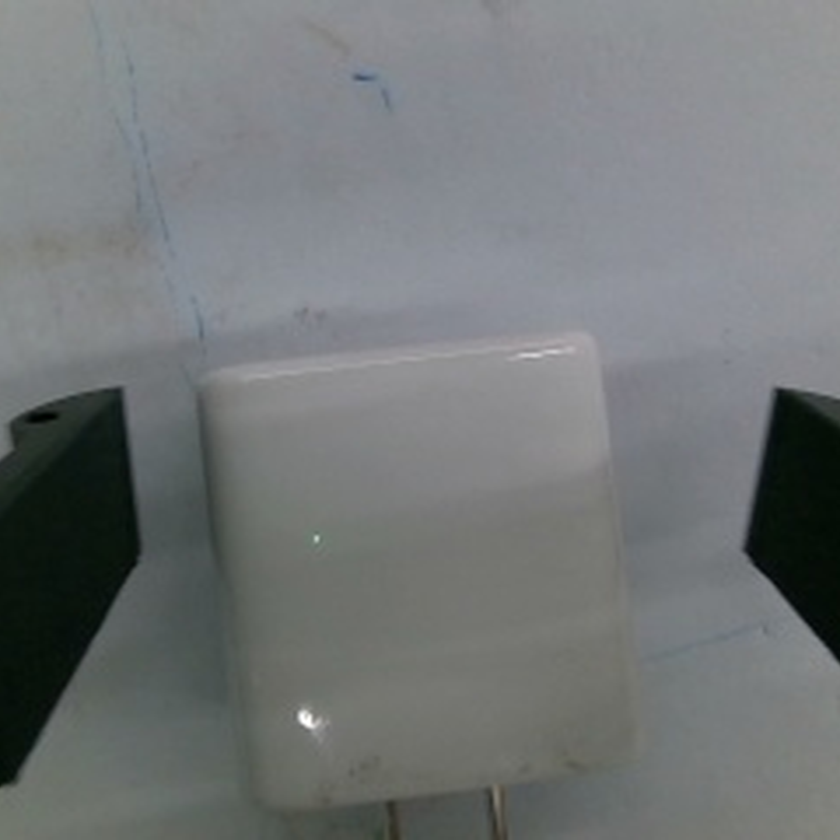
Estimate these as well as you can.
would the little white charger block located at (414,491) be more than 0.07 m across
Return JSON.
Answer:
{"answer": false}
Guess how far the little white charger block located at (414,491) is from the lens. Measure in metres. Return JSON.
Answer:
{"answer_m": 0.082}
